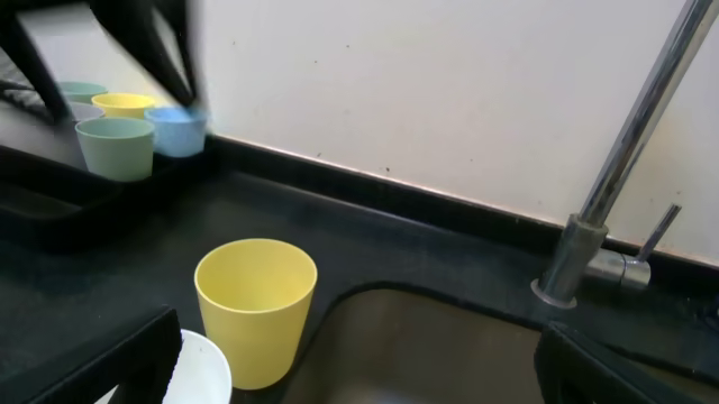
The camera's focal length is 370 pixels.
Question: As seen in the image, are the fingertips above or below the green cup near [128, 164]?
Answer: below

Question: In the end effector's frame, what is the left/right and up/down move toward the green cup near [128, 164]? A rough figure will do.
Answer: 263 mm left, then 80 mm down

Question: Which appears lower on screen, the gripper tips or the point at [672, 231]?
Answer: the gripper tips

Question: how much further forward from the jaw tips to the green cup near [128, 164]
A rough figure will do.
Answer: about 305 mm

